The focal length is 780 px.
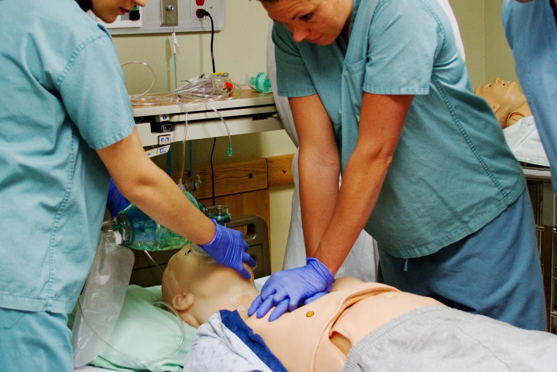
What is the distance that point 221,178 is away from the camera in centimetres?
293

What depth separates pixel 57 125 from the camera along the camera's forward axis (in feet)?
4.57

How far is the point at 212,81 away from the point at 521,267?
4.08 ft

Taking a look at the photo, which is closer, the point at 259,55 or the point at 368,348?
the point at 368,348

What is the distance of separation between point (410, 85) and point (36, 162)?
693 mm

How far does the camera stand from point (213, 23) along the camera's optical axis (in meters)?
2.87

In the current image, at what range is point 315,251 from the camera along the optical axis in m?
1.69

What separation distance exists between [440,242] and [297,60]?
1.64 ft

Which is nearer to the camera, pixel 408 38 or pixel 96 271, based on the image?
pixel 408 38

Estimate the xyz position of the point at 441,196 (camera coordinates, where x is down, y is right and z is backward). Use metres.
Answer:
(0.02, 0.34, -1.62)

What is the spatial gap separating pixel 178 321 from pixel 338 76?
0.71 m

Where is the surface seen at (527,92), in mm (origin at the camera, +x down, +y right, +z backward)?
(-179, 477, -1487)

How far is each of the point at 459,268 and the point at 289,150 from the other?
1.57 meters

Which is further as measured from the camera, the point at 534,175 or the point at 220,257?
the point at 534,175

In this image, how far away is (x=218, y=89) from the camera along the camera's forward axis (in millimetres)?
2527

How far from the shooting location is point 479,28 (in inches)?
146

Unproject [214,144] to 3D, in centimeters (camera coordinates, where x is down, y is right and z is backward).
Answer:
(-15, -24, -292)

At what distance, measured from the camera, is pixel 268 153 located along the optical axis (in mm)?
3109

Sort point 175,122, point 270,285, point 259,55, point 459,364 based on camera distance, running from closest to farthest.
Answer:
point 459,364, point 270,285, point 175,122, point 259,55

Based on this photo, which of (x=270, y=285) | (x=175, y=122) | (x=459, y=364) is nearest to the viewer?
(x=459, y=364)

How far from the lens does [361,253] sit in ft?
8.08

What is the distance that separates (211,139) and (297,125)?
46.7 inches

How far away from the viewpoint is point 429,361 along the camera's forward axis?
129 centimetres
